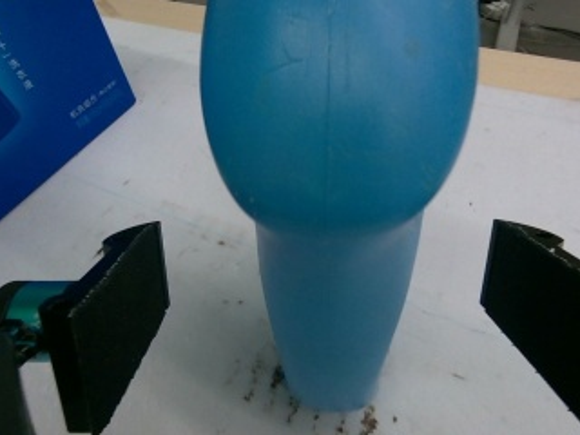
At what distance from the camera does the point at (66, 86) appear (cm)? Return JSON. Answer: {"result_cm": 27.2}
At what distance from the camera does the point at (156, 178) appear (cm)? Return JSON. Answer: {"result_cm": 27.6}
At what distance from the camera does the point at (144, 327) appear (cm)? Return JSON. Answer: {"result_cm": 8.7}
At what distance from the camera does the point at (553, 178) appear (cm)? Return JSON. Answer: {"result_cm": 24.6}
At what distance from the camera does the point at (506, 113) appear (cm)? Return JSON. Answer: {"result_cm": 28.6}
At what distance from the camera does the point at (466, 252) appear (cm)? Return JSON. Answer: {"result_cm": 21.9}
